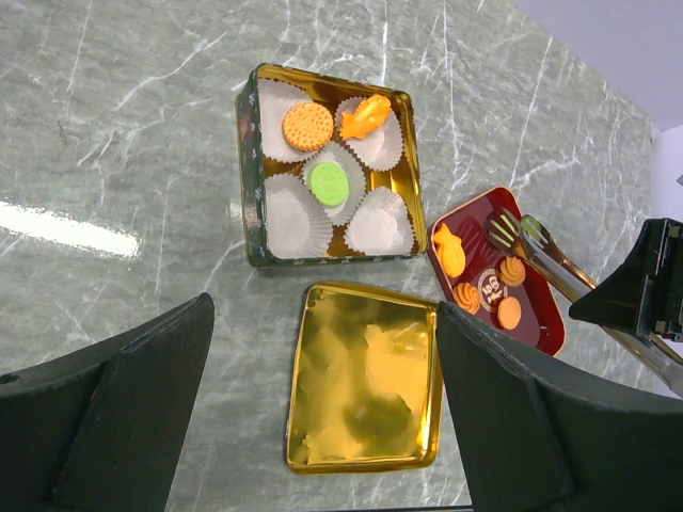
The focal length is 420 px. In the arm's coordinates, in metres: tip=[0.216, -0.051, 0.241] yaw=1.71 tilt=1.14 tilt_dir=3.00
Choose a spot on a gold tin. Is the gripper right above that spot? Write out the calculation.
Gold tin: at (248, 203)
Where the gripper would land: (189, 320)
Gap right in the image ≈ 0.038 m
Gap up in the image ≈ 0.102 m
Image right, in the arm's axes = (cos(yaw), sin(yaw)) = (cos(1.71), sin(1.71)) = (-0.139, 0.990)
Image up, in the arm's axes = (-sin(yaw), cos(yaw)) = (-0.990, -0.139)
Move = gap right × image right + gap up × image up = 0.038 × (-0.139, 0.990) + 0.102 × (-0.990, -0.139) = (-0.106, 0.023) m
New position = tip + move = (0.216, -0.051) + (-0.106, 0.023) = (0.110, -0.028) m
Distance to move = √((-0.106)² + 0.023²) = 0.108 m
Lined up (within 0.02 m)? 0.108 ≥ 0.02, so no
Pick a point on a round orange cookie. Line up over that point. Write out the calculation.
Round orange cookie: at (307, 126)
Where the gripper would land: (189, 320)
Gap right in the image ≈ 0.088 m
Gap up in the image ≈ 0.184 m
Image right, in the arm's axes = (cos(yaw), sin(yaw)) = (cos(1.71), sin(1.71)) = (-0.139, 0.990)
Image up, in the arm's axes = (-sin(yaw), cos(yaw)) = (-0.990, -0.139)
Move = gap right × image right + gap up × image up = 0.088 × (-0.139, 0.990) + 0.184 × (-0.990, -0.139) = (-0.194, 0.062) m
New position = tip + move = (0.216, -0.051) + (-0.194, 0.062) = (0.022, 0.011) m
Distance to move = √((-0.194)² + 0.062²) = 0.204 m
Already lined up (within 0.02 m)? 0.204 ≥ 0.02, so no
